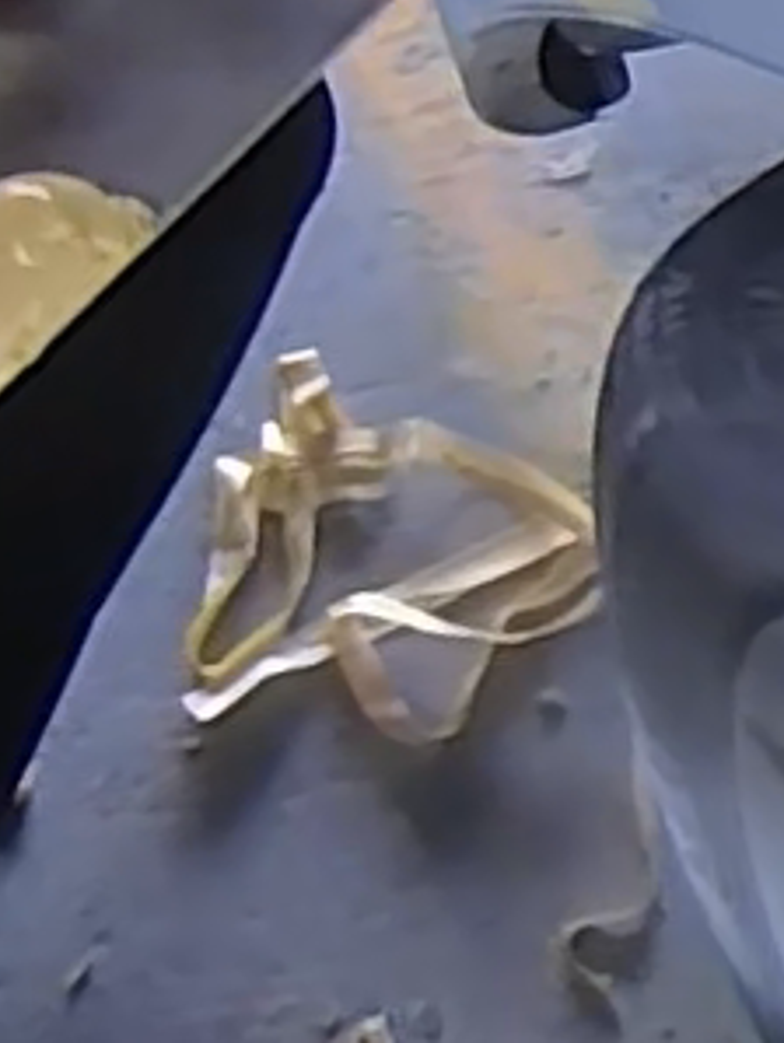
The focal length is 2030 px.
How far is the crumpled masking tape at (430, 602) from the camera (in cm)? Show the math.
Opposite edges: (198, 597), (600, 597)
True size ≈ 16.4 cm
Size in pixels = 600 - 198 = 402 px
Distance from the camera = focal length * true size / size in pixels = 2030 * 16.4 / 402 = 82.8 cm
